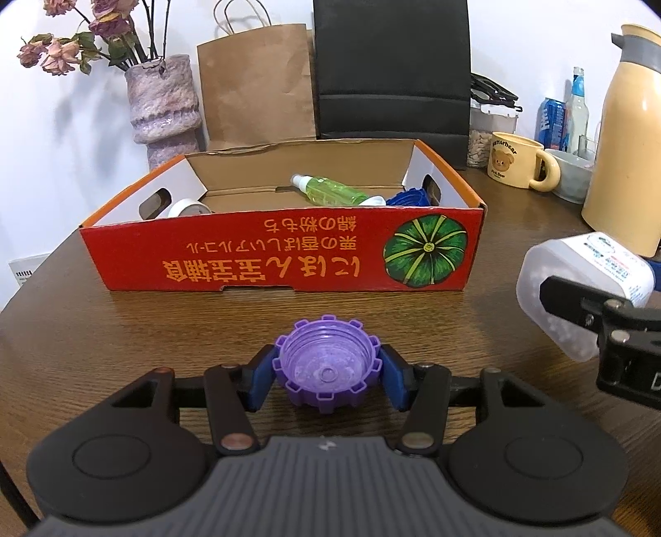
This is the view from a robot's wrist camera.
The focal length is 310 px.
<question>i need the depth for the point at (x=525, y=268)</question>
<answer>It's roughly 140 millimetres from the lens.</answer>
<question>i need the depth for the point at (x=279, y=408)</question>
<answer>It's roughly 155 millimetres from the lens.</answer>
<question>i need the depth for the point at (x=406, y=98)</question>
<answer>It's roughly 424 millimetres from the lens.</answer>
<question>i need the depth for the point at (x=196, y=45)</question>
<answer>It's roughly 435 millimetres from the lens.</answer>
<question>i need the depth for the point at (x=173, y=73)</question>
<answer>It's roughly 385 millimetres from the lens.</answer>
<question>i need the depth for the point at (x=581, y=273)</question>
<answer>It's roughly 111 millimetres from the lens.</answer>
